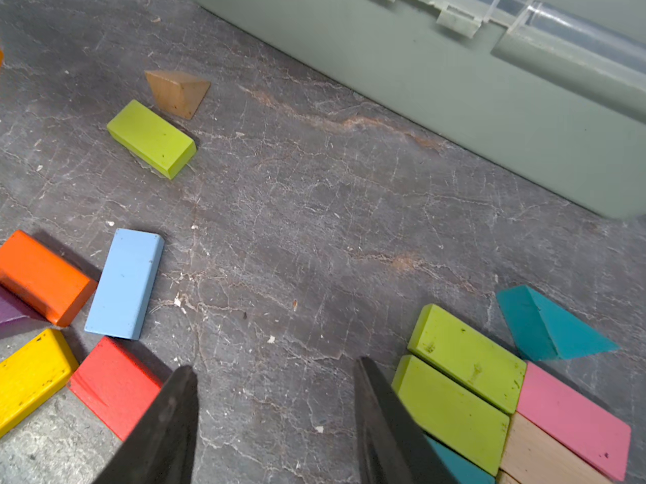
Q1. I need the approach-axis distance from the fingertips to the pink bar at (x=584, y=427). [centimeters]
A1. 5.6 centimeters

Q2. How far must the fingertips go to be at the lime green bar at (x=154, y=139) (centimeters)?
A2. 19.7 centimeters

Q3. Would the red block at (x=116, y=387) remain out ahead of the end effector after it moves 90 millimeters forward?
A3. no

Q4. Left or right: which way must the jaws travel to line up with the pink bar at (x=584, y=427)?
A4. right

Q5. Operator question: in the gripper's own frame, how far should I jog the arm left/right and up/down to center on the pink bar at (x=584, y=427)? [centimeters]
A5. 17.3 centimeters right and 10.4 centimeters down

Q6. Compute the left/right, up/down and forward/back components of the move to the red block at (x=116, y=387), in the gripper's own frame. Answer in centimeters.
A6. 8.7 centimeters left, 8.3 centimeters down and 6.2 centimeters forward

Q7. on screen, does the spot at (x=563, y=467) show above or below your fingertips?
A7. below

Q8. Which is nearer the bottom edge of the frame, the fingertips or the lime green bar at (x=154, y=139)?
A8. the fingertips

